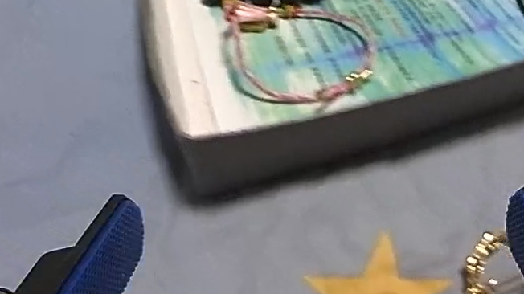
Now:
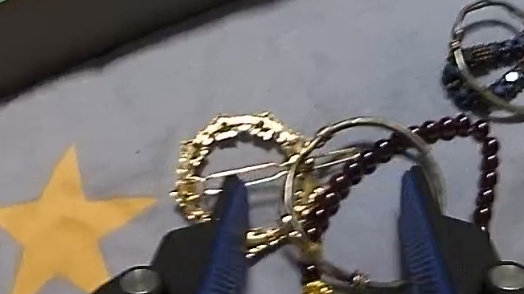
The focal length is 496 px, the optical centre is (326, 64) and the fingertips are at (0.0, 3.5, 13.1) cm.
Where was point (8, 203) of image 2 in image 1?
[330, 275]
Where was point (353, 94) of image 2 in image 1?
out of view
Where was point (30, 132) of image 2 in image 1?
[344, 213]
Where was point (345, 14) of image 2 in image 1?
out of view
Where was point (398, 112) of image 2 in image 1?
out of view
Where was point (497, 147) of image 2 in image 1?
out of view
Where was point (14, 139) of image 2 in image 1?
[330, 218]
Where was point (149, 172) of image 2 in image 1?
[446, 260]
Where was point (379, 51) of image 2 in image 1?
out of view
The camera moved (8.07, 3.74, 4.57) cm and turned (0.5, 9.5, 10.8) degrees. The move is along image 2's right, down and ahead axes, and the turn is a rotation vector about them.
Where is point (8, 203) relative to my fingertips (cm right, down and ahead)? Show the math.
Same point in image 1: (330, 275)
Lens distortion: too large to triangulate
Depth ≈ 11.9 cm
Right of the camera ≈ -9.3 cm
Down from the camera ≈ 4.1 cm
From the fingertips = (right, down, depth) - fingertips = (-9.3, 4.1, 11.9) - (0.0, 3.5, 13.1) = (-9.3, 0.6, -1.2) cm
Between the fingers? no
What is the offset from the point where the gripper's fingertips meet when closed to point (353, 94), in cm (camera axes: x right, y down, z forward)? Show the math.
Same point in image 1: out of view, so can't triangulate
Depth ≈ 15.7 cm
Right of the camera = (x - centre x) × depth / focal length = (353 - 326) × 15.7 / 496 = 0.9 cm
Down from the camera = (y - centre y) × depth / focal length = (94 - 64) × 15.7 / 496 = 0.9 cm
From the fingertips = (right, down, depth) - fingertips = (0.9, 0.9, 15.7) - (0.0, 3.5, 13.1) = (0.9, -2.6, 2.6) cm
Between the fingers? no
